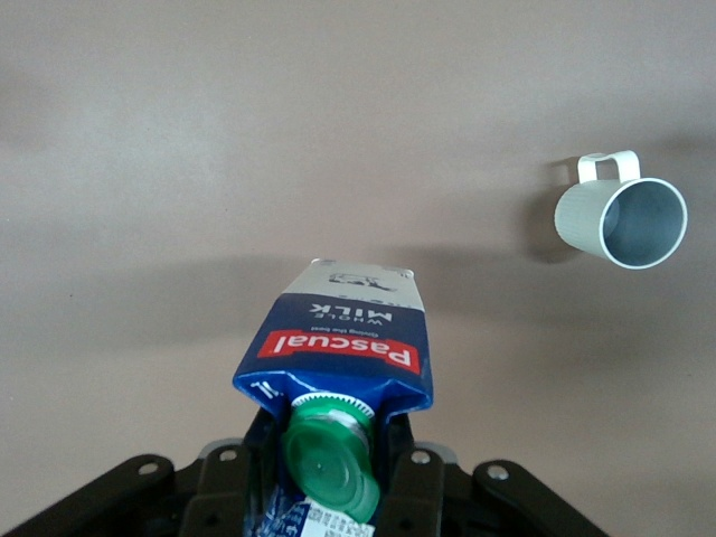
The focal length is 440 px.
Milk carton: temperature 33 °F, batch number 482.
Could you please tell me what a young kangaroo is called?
A young kangaroo is called a joey.
What's nearer the camera in this picture, the milk at (337, 348) or point (198, 53)? Reply in plain English.
Between the milk at (337, 348) and point (198, 53), the one more in the foreground is the milk at (337, 348).
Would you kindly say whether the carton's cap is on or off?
The carton's green cap is on.
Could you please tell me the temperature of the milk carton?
33 °F
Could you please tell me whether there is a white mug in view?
Yes, there is a white mug on the right.
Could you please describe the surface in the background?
A plain, greyish-beige surface
